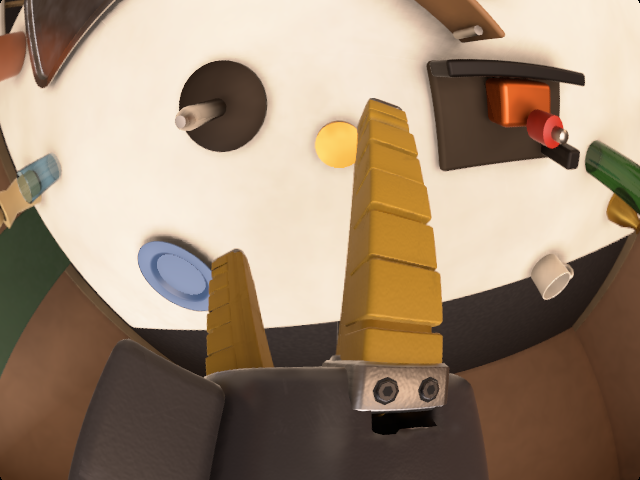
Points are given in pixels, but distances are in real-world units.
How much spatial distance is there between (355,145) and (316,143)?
1.76 inches

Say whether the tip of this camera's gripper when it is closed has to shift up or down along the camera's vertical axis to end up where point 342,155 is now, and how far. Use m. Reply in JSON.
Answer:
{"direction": "up", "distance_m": 0.096}

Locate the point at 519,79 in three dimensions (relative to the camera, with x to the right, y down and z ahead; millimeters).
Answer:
(230, -185, 163)

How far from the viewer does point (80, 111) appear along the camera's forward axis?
214mm

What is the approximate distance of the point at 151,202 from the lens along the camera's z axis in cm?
32.7

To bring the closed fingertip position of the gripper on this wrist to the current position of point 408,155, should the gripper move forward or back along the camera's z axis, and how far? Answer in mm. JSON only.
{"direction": "back", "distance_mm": 74}

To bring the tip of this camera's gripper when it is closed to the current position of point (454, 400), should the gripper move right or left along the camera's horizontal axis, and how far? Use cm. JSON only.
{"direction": "right", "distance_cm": 1.8}

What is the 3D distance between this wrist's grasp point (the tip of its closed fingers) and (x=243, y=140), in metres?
0.194

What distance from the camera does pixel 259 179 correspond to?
0.302 metres

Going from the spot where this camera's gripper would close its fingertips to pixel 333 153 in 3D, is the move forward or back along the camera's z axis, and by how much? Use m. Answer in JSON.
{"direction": "forward", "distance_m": 0.124}

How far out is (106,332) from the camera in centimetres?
200.1

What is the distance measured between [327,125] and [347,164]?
5.3cm

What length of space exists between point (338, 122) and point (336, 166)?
0.176 ft

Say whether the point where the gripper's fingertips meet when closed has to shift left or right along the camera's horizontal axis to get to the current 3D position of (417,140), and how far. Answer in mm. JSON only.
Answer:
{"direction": "right", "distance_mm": 110}

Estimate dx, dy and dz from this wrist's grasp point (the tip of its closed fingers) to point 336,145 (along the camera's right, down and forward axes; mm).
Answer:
(10, -105, 118)

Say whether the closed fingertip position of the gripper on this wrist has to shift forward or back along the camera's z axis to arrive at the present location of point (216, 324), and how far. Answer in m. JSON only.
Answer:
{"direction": "back", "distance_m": 0.043}

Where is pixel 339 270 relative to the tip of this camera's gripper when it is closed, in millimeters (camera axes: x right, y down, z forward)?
(24, 53, 256)

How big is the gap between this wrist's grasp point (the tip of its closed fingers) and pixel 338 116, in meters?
0.176

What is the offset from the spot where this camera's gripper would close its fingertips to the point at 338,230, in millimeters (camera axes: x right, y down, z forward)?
(18, -11, 206)

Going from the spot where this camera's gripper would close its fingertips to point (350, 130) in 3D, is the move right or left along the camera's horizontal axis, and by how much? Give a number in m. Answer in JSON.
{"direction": "right", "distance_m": 0.025}
